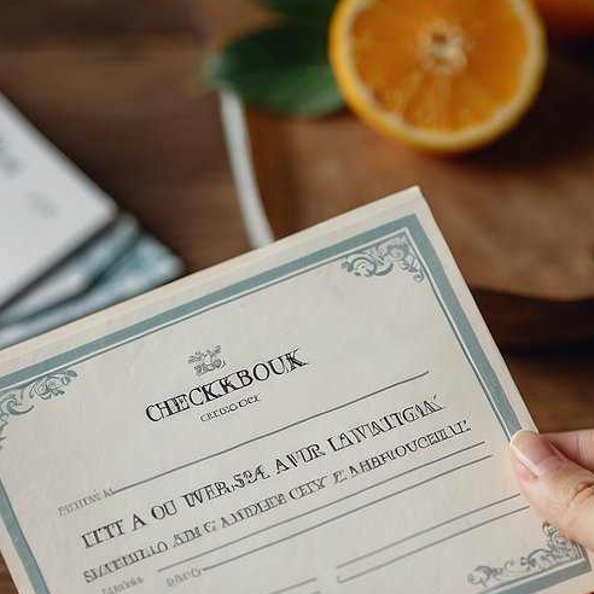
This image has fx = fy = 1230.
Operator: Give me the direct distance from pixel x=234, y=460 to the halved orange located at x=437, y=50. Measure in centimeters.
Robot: ~19.5 cm
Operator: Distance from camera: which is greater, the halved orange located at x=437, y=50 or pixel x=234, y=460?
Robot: The halved orange located at x=437, y=50 sits farther back.
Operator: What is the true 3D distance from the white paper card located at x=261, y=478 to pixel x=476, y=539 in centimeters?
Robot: My estimate is 7.1 cm.
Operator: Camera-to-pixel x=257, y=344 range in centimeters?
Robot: About 40.3 cm from the camera.
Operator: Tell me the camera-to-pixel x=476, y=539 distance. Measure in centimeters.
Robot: Estimated at 39.1 cm.
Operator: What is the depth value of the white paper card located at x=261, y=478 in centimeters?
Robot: Approximately 39.2 cm.
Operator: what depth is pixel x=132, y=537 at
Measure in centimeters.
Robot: The camera is 38.8 cm from pixel x=132, y=537.
